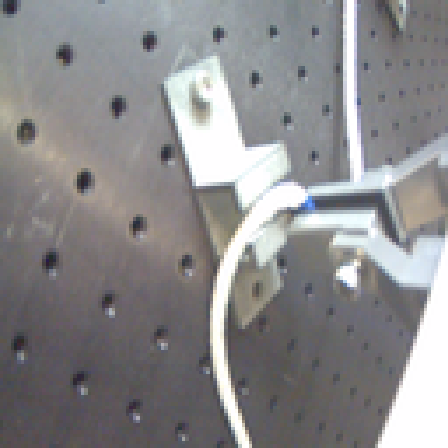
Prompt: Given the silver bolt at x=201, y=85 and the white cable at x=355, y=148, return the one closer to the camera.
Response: The silver bolt.

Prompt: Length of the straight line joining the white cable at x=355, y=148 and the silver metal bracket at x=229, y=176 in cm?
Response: Roughly 10.6 cm.

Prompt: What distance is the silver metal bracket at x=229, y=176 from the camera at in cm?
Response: Roughly 13.2 cm.

